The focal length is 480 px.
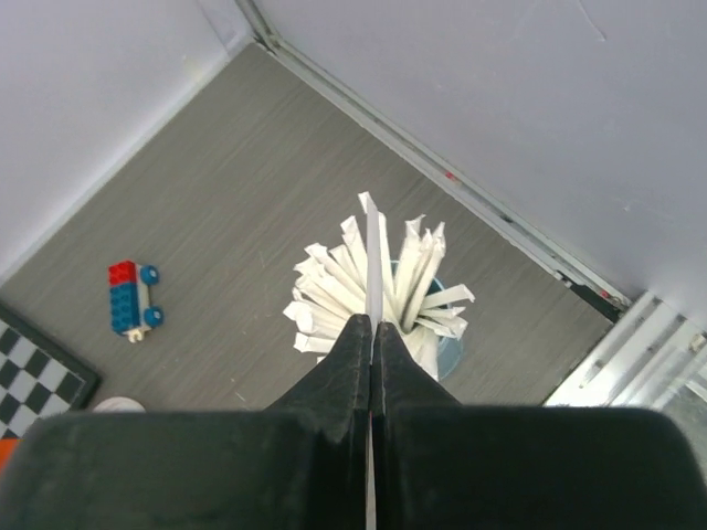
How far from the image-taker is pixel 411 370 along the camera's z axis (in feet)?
0.322

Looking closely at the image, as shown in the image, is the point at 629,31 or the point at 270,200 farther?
the point at 270,200

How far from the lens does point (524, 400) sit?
0.527m

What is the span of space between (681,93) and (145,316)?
647mm

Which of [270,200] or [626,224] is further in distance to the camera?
[270,200]

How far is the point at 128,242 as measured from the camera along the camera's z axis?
0.749 metres

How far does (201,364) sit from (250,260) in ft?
0.511

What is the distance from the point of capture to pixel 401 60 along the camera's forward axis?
0.539 metres

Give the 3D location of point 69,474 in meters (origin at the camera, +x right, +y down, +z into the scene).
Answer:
(-0.019, 0.014, 0.032)

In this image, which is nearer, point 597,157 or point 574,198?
point 597,157

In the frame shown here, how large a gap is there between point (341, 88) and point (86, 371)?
54.4 centimetres

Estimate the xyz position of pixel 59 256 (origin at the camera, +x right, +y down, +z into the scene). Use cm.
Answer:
(-46.3, -1.3, 77.8)

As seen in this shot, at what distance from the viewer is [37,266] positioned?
785 millimetres

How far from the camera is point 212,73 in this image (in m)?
0.809

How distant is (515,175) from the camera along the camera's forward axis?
0.545m

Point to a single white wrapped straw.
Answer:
(371, 254)

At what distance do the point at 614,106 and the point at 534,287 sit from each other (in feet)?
0.870

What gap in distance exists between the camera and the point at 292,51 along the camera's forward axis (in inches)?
30.62
